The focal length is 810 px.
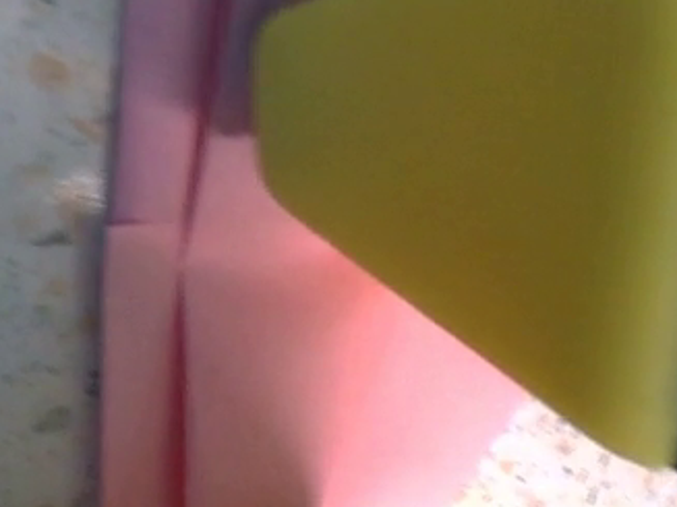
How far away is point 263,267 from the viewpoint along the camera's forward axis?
8.4 centimetres

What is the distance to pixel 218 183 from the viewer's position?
77 mm

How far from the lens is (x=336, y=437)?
0.319 feet

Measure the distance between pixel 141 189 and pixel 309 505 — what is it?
0.151 feet

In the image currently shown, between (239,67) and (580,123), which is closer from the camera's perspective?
(580,123)

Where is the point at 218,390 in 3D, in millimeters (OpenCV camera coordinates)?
(-13, 14, 84)

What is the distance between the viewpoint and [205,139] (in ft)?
0.248

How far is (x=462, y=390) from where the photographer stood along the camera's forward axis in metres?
0.112

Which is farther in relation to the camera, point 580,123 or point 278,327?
point 278,327

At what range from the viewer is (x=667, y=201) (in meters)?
0.044

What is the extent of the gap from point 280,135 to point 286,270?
0.023 metres

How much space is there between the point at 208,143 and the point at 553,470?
9.0 cm

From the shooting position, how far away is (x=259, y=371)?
87 millimetres

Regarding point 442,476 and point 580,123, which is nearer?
point 580,123

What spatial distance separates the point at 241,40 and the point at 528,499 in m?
0.093

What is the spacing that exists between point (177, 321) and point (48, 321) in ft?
0.043

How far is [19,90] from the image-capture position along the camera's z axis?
0.212 feet

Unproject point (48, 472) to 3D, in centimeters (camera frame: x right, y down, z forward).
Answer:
(-2.7, 2.0, 7.4)

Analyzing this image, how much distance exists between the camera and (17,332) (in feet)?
0.226

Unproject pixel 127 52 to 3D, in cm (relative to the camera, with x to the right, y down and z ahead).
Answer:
(-1.8, -1.7, 6.9)

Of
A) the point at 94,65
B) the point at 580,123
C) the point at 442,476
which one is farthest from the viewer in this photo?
the point at 442,476

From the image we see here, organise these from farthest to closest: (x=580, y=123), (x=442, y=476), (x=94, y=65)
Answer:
1. (x=442, y=476)
2. (x=94, y=65)
3. (x=580, y=123)
